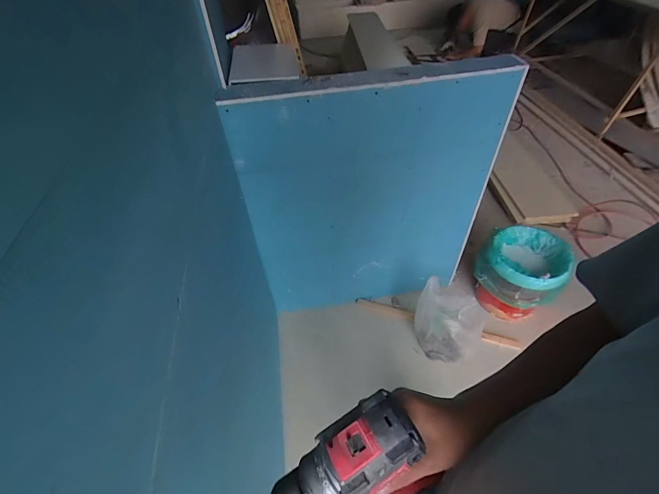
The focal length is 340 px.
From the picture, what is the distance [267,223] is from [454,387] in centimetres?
103.4

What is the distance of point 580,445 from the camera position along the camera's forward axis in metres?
0.230

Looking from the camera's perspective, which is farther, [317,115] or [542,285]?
[542,285]

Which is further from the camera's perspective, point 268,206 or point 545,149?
point 545,149

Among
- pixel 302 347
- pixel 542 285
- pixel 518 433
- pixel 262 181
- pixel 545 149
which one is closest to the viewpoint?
pixel 518 433

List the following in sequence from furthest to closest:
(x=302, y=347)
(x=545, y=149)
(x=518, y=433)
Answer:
(x=545, y=149) > (x=302, y=347) > (x=518, y=433)

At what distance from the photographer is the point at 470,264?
1751 mm

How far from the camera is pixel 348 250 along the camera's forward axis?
1.454 metres

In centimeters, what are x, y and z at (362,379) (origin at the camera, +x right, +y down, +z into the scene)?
(14.9, 59.4, 152.2)

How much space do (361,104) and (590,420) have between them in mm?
905

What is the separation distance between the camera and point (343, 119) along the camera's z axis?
100.2cm

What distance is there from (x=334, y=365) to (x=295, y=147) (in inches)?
38.54

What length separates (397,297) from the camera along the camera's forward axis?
166.0 cm

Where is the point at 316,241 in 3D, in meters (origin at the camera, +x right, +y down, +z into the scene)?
(-0.052, -0.022, 1.393)

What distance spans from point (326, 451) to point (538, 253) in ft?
4.987

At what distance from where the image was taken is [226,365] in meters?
1.106

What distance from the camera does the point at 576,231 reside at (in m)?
1.954

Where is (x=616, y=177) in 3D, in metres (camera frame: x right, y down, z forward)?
(1.799, -0.436, 2.132)

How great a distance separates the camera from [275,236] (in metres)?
1.331

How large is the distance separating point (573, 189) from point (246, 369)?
227.5 cm

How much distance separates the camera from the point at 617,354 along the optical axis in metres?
0.253

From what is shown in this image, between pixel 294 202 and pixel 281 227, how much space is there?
0.419 feet
